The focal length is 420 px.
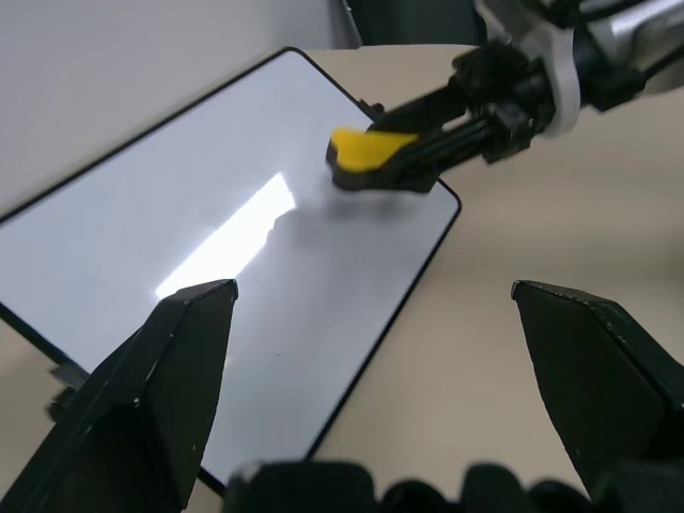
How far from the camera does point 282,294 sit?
257 mm

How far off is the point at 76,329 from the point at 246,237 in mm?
102

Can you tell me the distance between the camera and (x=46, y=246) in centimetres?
20.9

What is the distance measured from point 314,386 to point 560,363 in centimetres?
17.9

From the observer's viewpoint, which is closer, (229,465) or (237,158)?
(229,465)

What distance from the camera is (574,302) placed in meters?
0.081

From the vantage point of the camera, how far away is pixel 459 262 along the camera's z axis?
32.4cm

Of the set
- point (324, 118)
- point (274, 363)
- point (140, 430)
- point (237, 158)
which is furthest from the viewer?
point (324, 118)

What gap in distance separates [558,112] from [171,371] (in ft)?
0.753

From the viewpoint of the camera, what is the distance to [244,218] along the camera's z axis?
26.4 cm

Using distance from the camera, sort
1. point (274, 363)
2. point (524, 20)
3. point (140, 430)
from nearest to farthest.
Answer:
1. point (140, 430)
2. point (524, 20)
3. point (274, 363)

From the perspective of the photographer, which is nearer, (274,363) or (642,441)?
(642,441)

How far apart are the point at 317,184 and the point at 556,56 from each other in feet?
0.526

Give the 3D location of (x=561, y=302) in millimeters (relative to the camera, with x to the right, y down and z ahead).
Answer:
(44, 9, 85)

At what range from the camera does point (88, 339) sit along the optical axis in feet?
0.667

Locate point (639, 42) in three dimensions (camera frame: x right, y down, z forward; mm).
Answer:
(147, -108, 209)

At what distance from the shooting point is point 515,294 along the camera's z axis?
0.353 feet

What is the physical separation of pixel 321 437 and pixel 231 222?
5.35 inches

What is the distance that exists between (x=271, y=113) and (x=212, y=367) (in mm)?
251

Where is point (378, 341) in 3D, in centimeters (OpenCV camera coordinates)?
(2.3, 5.4, 27.6)

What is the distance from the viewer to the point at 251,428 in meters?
0.223

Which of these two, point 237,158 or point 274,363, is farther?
point 237,158

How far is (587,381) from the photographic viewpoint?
0.250 feet
